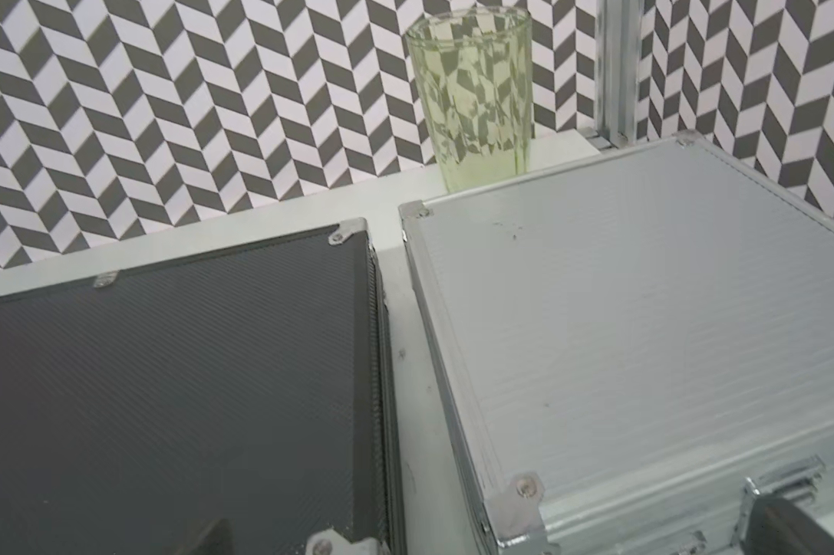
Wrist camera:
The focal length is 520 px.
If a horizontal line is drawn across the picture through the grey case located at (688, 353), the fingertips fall below it.
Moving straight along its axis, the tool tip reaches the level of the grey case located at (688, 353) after 105 millimetres.
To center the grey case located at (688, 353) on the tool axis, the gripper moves 97 millimetres to the right and 47 millimetres down.
